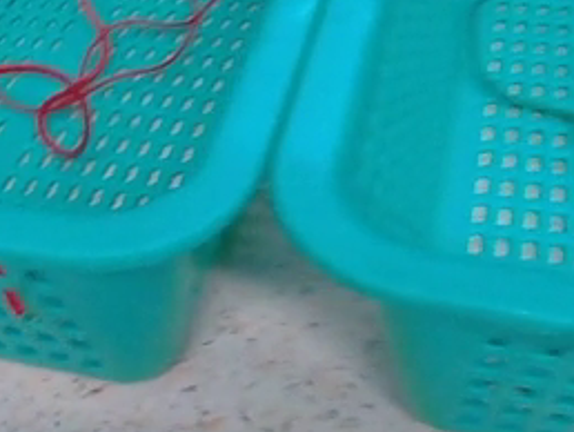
In this image, the depth of the spot at (127, 368) is roughly 10 in.
The spot at (401, 401) is at a depth of 10 in.
The camera's distance to the spot at (83, 119) is greater than its distance to the spot at (281, 248) by 2 in.
The range from the camera to the spot at (454, 141) is 13 in.
The spot at (443, 145) is at a depth of 13 in.
From the viewpoint of this photo, the spot at (283, 279) is 12 in away.
The actual distance between the spot at (83, 119) and the spot at (443, 145) is close to 6 in.
